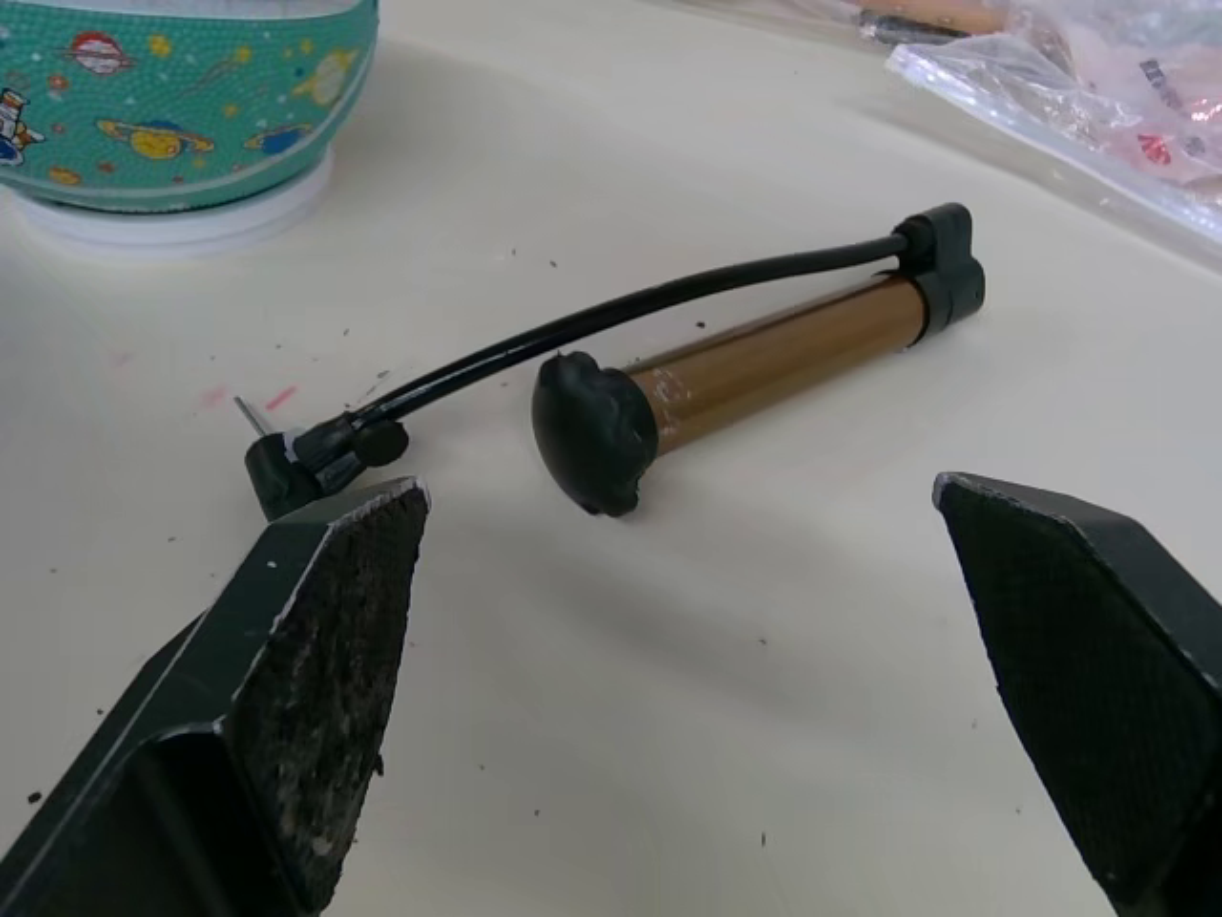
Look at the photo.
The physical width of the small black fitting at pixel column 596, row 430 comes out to 3.2 cm.
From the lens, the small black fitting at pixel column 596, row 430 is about 19.6 cm away.
